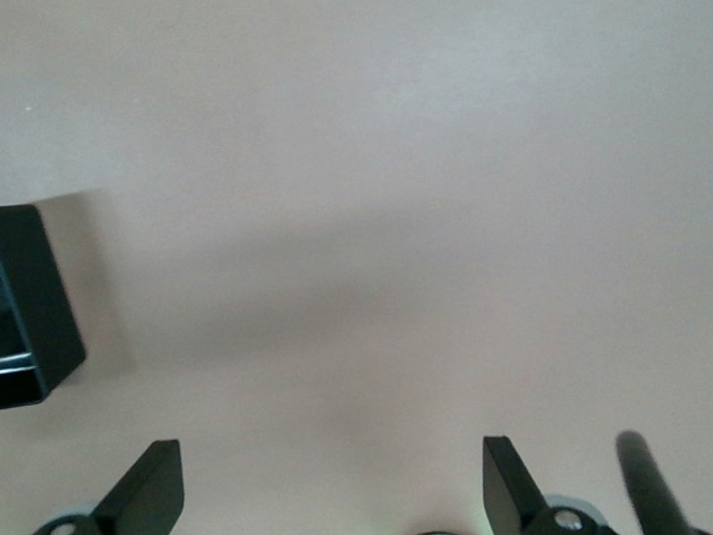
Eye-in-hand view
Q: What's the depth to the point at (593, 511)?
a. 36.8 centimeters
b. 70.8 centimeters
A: b
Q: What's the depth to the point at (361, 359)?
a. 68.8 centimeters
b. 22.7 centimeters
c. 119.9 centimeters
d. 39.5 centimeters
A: a
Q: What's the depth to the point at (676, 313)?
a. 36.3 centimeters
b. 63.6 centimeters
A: b
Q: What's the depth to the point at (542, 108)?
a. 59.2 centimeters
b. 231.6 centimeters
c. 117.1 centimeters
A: a
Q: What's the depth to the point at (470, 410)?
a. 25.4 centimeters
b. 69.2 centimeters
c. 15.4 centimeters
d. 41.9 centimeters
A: b
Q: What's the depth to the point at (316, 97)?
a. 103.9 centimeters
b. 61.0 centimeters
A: b
